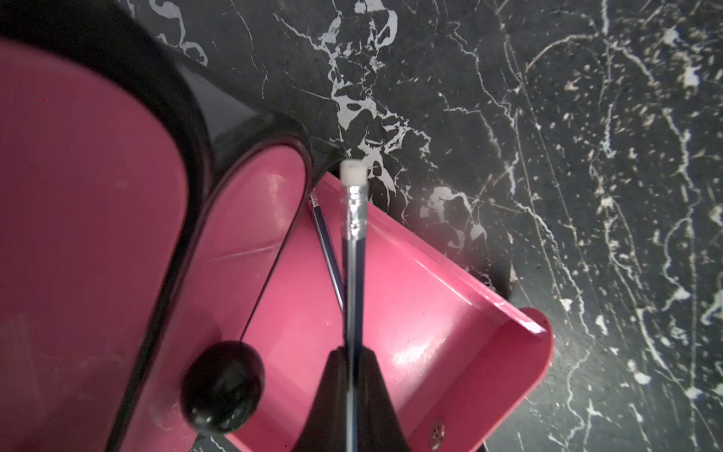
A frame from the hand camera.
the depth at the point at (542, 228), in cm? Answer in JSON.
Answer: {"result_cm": 14.9}
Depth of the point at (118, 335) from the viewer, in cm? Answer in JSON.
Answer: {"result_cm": 5.9}
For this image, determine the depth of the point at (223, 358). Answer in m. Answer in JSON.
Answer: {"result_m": 0.098}
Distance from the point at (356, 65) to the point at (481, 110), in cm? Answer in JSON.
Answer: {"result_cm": 8.5}
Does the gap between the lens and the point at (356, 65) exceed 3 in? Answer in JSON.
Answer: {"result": true}
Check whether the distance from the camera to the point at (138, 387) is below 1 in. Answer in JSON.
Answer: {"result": false}
